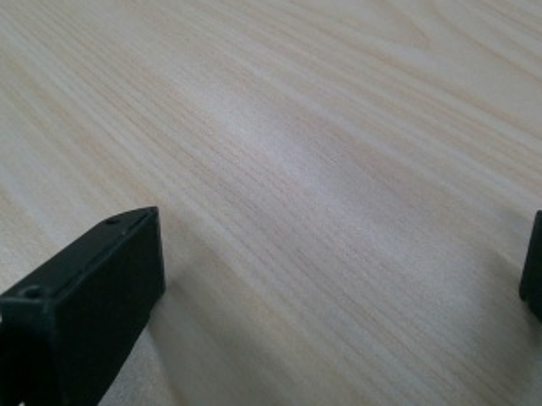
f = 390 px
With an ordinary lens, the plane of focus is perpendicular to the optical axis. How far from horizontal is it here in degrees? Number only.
26
